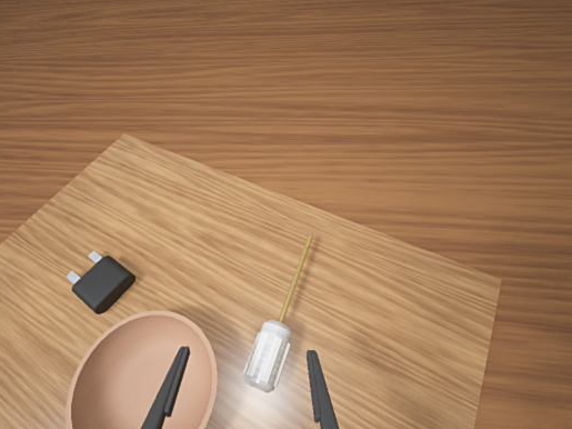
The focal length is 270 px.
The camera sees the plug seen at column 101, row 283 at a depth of 0.205 m.
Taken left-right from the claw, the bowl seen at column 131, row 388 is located 0.079 m to the left.
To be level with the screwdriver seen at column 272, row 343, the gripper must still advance 0.020 m.
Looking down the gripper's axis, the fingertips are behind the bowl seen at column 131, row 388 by 0.009 m.
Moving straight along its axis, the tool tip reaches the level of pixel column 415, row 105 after 0.255 m.
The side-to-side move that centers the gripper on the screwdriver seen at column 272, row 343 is 0.013 m to the right.
